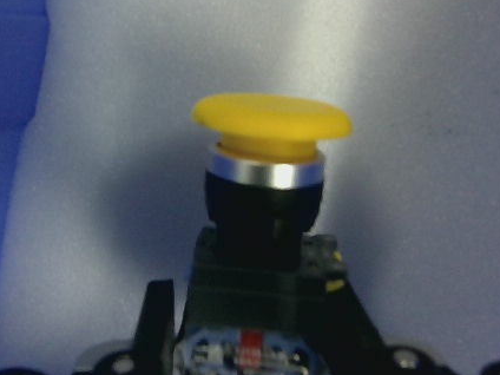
<question>Gripper-to-yellow button @ <261, 126> alignment offset, please. Use a full sentence.</question>
<answer>For a straight-on approach to the yellow button @ <261, 126>, shift the end effector 1 millimeter right and 58 millimeters up.</answer>
<question>Estimate the distance from the camera to the yellow button @ <261, 126>. Use a full sentence.</question>
<answer>From where the picture was taken, the yellow button @ <261, 126> is about 130 millimeters away.</answer>
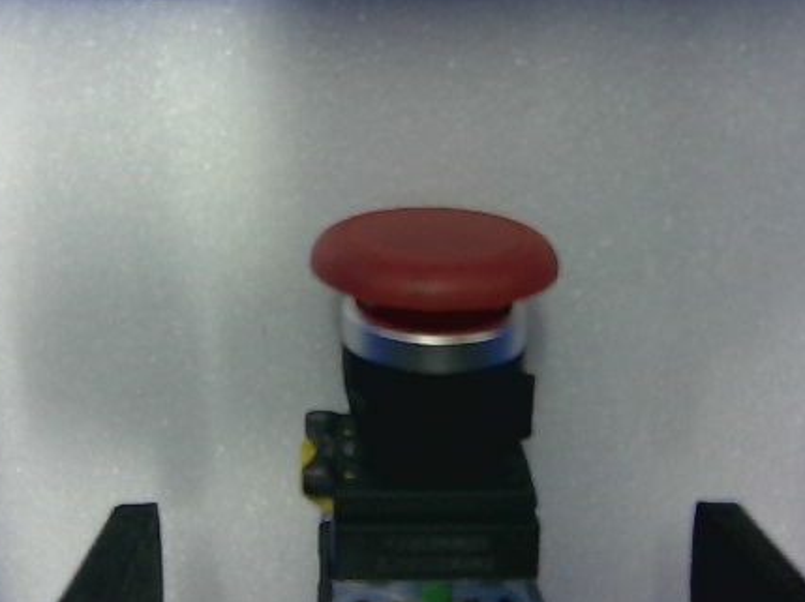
<question>Estimate the distance from the camera to the red-capped button @ <447, 265>. Use a full sentence.</question>
<answer>From where the picture was taken, the red-capped button @ <447, 265> is about 125 millimeters away.</answer>
